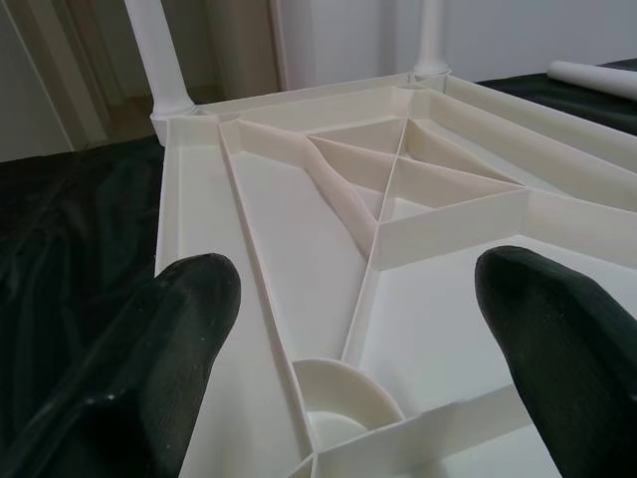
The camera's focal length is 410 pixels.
> Tell me the distance from the camera to point (307, 196). Answer in a sentence.
It's about 30.2 cm away.
> Tell me the distance from the camera to point (439, 256). Answer in a sentence.
It's about 23.0 cm away.
> Tell me the distance from the camera to point (547, 314). Answer in a sentence.
It's about 7.3 cm away.
